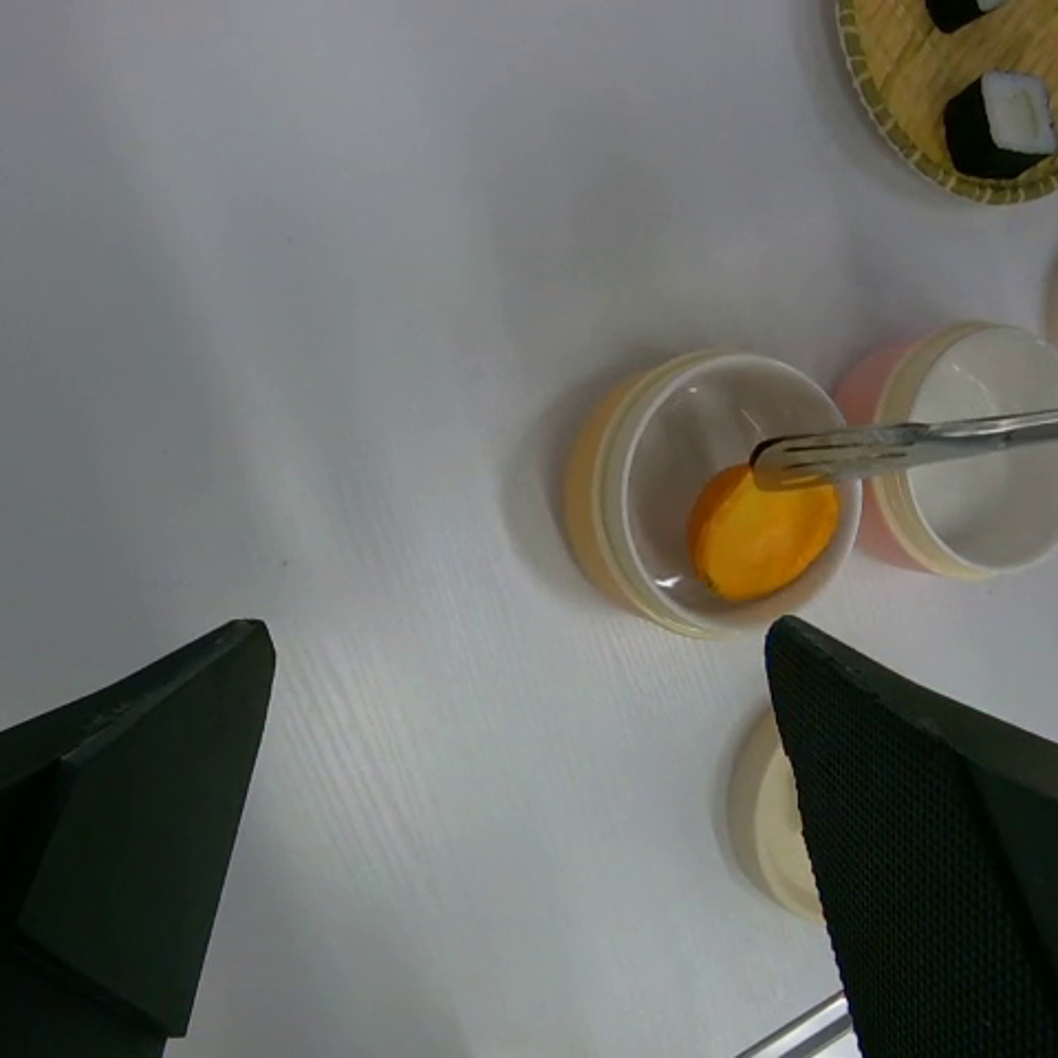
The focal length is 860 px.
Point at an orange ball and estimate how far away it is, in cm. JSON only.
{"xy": [763, 534], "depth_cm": 34.7}
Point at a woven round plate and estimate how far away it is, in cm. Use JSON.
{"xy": [902, 80], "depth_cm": 39.9}
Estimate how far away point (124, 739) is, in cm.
9.7
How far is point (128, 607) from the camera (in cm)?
31.5
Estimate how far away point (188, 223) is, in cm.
31.5
